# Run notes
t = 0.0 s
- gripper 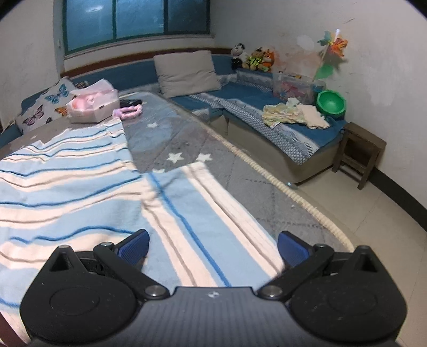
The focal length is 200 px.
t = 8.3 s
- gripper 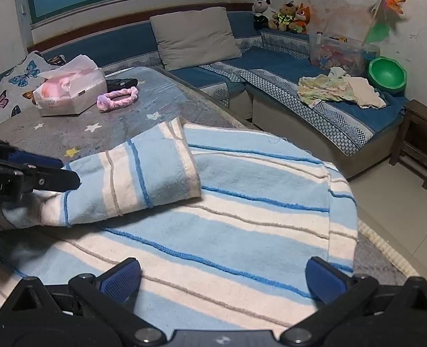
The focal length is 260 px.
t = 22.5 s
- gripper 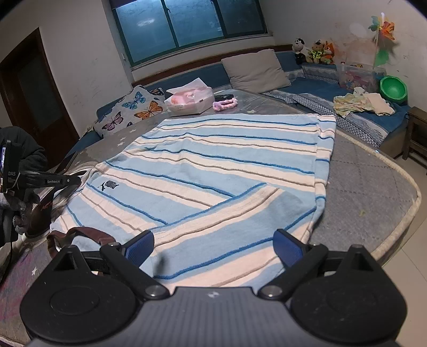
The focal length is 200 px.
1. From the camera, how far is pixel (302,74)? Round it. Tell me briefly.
I'd say 1.84 m.
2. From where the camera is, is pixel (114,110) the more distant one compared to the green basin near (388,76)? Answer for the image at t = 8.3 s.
no
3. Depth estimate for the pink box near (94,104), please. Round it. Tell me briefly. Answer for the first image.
0.35 m from the camera.
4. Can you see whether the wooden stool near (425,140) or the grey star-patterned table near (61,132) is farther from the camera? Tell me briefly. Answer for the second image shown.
My answer is the wooden stool.
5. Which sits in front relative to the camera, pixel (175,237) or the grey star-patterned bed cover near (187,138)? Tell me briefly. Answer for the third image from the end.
Pixel (175,237) is the nearer one.
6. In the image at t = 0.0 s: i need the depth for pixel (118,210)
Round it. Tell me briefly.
0.16 m or so.
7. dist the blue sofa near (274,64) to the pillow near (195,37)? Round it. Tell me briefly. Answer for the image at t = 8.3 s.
Best guess: 0.61 m.
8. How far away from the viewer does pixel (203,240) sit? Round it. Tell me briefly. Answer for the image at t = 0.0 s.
I'd say 0.14 m.
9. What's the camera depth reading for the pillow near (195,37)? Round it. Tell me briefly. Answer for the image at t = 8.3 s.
Somewhere near 1.68 m.
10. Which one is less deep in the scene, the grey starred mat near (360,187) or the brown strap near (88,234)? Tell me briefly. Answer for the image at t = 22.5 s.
The grey starred mat is closer.
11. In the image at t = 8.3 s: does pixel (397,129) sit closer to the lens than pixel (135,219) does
no
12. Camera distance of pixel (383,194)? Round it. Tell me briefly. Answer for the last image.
I'd estimate 0.16 m.
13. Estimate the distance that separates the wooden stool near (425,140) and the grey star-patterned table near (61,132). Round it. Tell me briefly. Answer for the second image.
roughly 1.62 m
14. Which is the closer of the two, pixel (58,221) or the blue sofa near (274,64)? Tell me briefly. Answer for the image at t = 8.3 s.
Pixel (58,221).
